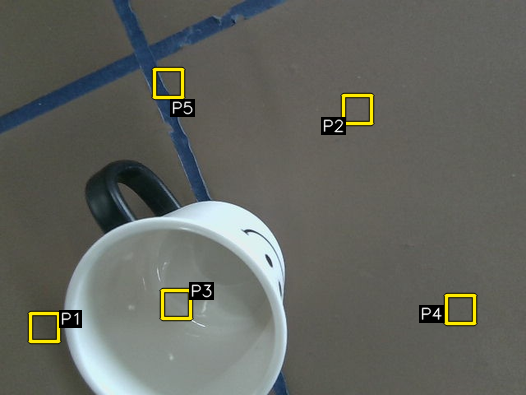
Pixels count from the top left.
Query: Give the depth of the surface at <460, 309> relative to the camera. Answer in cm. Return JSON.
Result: {"estimate_cm": 25.9}
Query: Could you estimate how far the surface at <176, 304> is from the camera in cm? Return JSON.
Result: {"estimate_cm": 22.6}
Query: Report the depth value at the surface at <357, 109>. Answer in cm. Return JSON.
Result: {"estimate_cm": 25.0}
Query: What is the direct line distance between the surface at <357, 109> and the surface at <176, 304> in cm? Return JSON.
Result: {"estimate_cm": 16.7}
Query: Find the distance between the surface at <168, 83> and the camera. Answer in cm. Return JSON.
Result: {"estimate_cm": 25.7}
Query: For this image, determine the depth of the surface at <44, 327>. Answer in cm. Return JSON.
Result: {"estimate_cm": 28.3}
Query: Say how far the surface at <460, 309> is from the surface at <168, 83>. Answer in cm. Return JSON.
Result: {"estimate_cm": 25.0}
